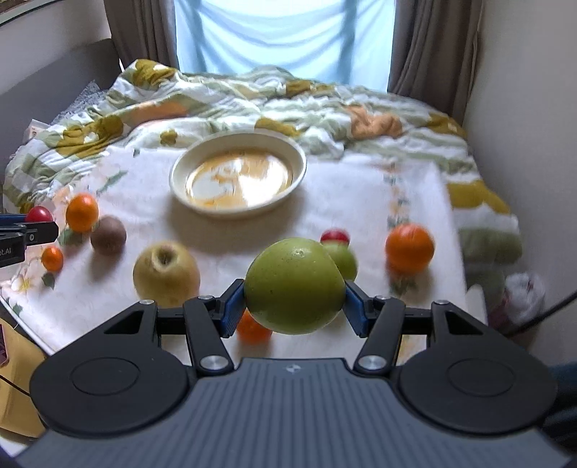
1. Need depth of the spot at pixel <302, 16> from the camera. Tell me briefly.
1.152 m, roughly.
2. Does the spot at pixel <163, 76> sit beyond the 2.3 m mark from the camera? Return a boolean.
False
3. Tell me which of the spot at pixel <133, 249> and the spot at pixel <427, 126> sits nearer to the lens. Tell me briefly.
The spot at pixel <133, 249> is nearer.
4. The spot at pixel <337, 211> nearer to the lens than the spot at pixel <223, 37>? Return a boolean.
True
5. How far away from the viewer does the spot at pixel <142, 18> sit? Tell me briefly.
It's 1.027 m away.
